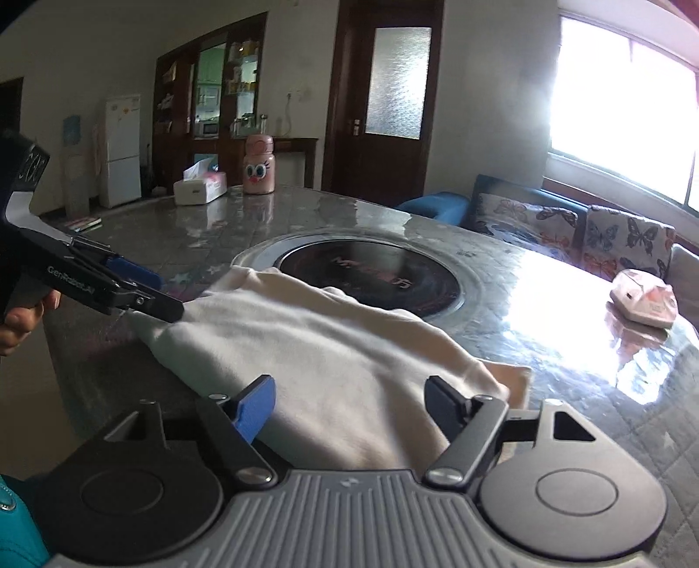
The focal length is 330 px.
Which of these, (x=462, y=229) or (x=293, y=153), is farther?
(x=293, y=153)

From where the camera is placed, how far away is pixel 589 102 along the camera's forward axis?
5.580ft

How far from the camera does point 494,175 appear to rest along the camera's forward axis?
1.81 m

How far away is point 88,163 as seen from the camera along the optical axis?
9.386ft

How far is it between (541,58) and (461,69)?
56.3cm

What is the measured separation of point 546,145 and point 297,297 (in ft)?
6.80

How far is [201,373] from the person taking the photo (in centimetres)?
19.2

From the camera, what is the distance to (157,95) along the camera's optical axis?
3.25 metres

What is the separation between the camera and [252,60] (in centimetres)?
249.0

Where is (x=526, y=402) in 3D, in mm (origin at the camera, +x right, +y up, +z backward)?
(127, -72, -200)

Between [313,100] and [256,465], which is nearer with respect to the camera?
[256,465]

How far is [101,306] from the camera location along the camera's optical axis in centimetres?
15.1

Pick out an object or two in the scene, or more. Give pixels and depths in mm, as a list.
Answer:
- dark wooden door [385,96]: 2269 mm
- white tissue box [200,187]: 624 mm
- white fridge [122,148]: 2951 mm

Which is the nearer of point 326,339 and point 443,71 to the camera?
point 326,339

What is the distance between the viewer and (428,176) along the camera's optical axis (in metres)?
2.06

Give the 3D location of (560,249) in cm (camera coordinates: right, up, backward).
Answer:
(118.0, 29.7, -152.0)

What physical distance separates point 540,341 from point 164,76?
503.7cm

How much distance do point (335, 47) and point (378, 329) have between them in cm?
267.8
